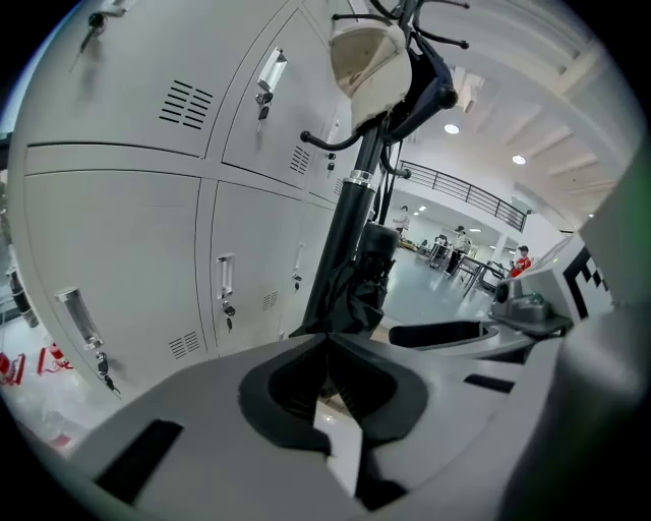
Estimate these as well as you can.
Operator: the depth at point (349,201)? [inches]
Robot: 8.2 inches.
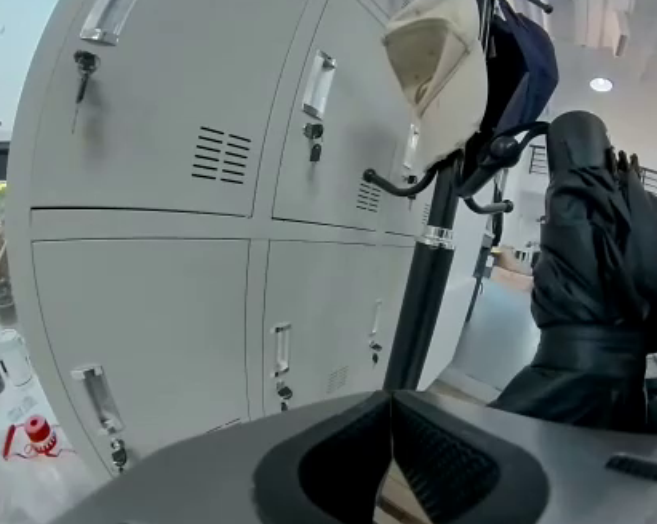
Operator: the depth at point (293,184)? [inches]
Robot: 14.2 inches.
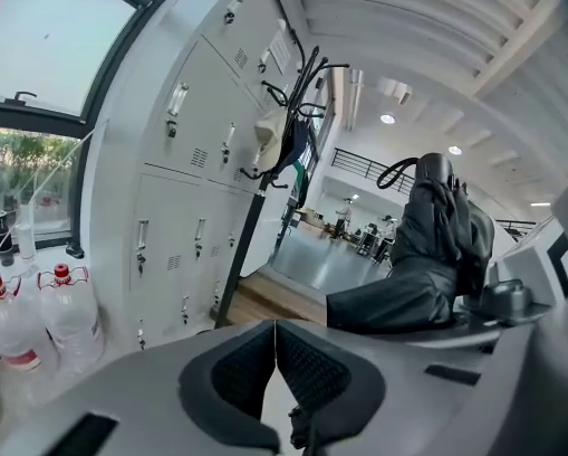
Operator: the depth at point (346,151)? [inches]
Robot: 226.4 inches.
